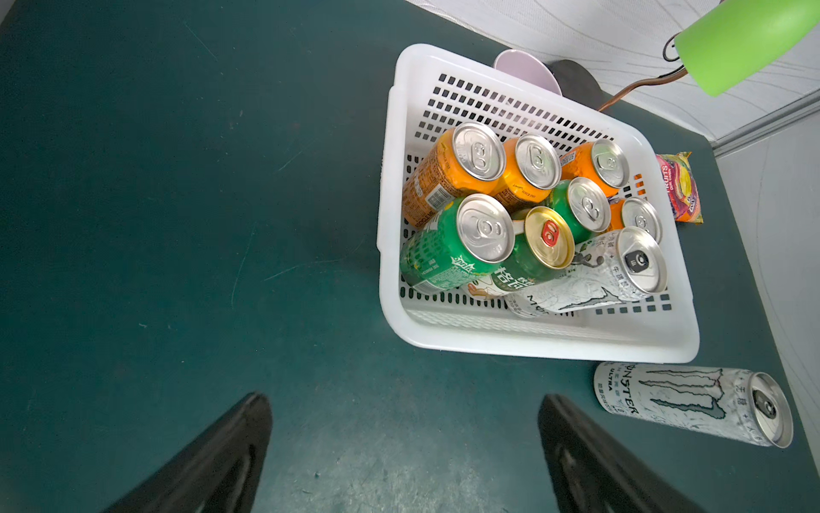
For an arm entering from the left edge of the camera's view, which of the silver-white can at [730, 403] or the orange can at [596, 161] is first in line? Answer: The orange can.
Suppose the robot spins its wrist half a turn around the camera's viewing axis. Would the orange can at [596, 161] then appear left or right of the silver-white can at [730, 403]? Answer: Right.
